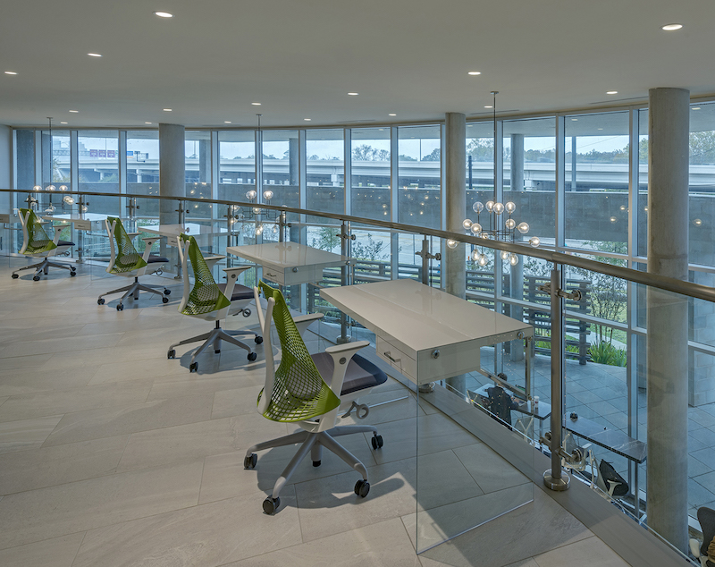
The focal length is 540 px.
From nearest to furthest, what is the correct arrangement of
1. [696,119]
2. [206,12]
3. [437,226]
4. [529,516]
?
[529,516] < [206,12] < [696,119] < [437,226]

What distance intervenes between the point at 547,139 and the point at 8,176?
44.0 feet

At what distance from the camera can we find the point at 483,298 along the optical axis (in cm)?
255

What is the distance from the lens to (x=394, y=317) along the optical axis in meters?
2.42

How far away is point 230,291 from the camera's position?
4.02 m

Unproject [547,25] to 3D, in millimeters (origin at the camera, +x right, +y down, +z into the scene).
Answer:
(1589, -2157, 4512)

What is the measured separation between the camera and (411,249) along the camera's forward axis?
3326 millimetres

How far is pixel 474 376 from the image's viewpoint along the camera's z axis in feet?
8.27

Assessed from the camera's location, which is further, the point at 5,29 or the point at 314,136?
the point at 314,136

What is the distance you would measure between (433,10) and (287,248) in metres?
2.23

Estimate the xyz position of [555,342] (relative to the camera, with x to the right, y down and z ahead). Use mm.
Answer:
(836, 251, 2277)

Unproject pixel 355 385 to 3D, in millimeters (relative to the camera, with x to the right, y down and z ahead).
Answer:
(-10, 449, 2387)

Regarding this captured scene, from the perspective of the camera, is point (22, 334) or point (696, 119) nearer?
point (22, 334)

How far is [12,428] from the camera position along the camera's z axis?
297 centimetres

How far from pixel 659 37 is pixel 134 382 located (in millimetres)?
5265

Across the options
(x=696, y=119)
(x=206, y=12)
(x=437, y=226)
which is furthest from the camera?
(x=437, y=226)

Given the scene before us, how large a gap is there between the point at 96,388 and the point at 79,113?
9.21m

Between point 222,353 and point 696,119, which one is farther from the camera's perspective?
point 696,119

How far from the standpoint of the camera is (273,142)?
13516 mm

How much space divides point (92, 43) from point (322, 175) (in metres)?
8.09

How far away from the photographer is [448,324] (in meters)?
2.29

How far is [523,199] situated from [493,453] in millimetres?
8914

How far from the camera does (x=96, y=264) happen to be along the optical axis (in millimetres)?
8242
